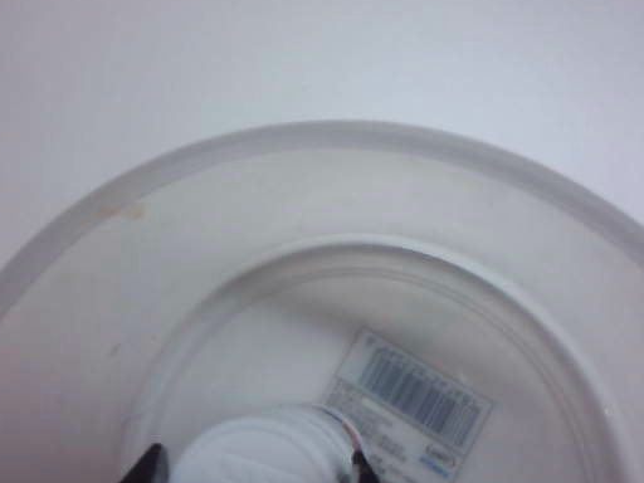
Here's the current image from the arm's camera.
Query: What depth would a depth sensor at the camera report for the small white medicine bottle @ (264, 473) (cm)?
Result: 9.5
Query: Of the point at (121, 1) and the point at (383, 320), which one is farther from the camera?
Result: point at (121, 1)
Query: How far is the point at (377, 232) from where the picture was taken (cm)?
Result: 16.7
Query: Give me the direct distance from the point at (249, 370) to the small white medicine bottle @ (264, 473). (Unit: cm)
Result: 7.1
